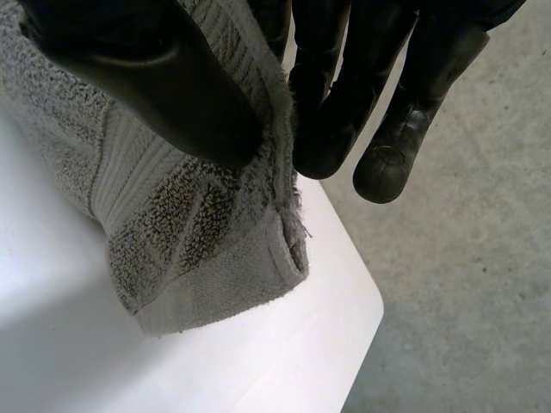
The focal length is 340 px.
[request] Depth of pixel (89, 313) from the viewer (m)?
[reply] Roughly 0.284m
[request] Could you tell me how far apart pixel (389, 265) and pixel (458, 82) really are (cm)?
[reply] Roughly 38.2cm
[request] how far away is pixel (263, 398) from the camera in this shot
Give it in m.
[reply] Roughly 0.378m
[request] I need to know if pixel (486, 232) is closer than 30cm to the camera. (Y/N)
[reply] N
